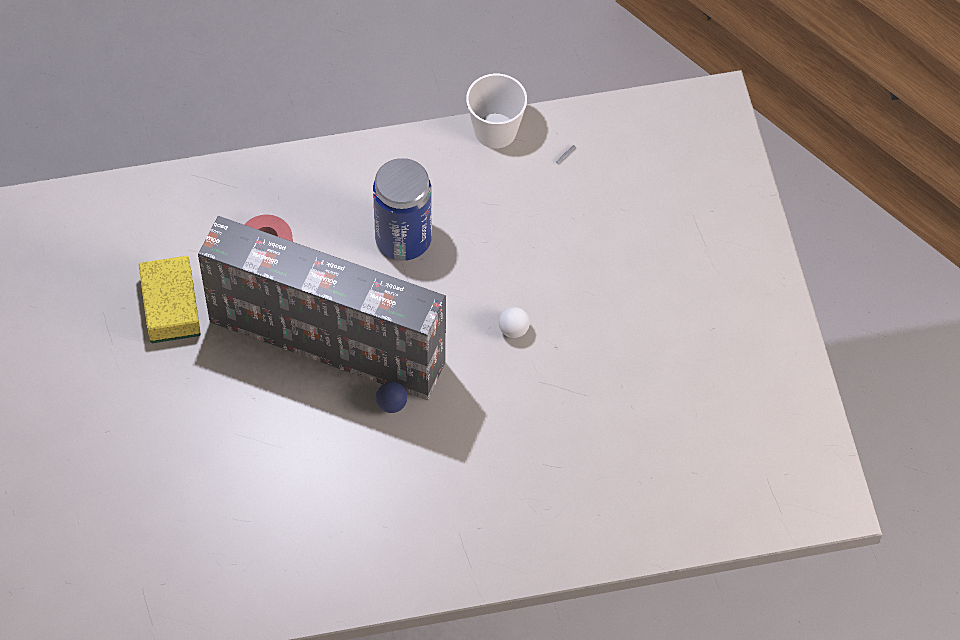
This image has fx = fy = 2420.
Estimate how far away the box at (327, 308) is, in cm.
299.5
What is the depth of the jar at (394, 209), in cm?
305.7
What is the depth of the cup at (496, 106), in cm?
320.5
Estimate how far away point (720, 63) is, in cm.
438.7
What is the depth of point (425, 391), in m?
3.050
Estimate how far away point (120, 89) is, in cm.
436.2
